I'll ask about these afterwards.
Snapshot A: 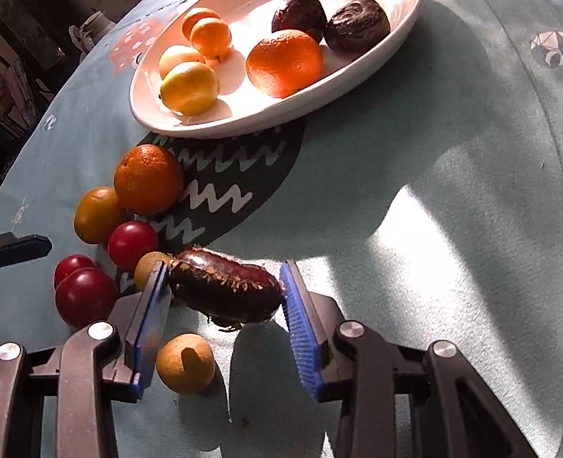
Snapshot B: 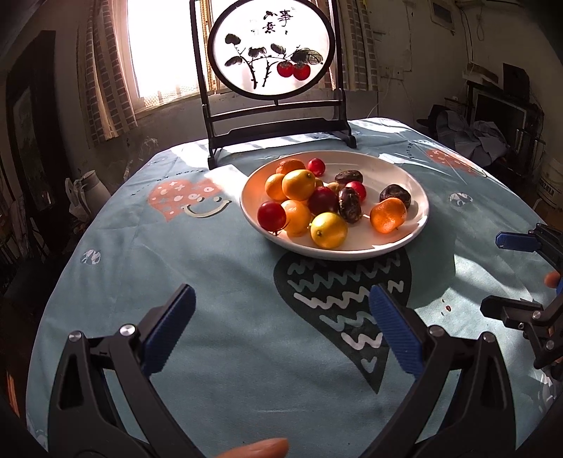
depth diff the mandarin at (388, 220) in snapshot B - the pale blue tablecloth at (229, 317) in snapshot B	3.2 centimeters.
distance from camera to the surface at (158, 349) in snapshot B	6.5 centimeters.
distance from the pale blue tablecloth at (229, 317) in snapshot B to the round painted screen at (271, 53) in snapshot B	53.6 centimeters.
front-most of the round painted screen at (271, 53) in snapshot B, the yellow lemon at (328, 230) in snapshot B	The yellow lemon.
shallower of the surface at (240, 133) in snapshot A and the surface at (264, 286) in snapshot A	The surface at (264, 286) in snapshot A.
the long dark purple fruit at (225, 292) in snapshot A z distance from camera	10.1 centimeters.
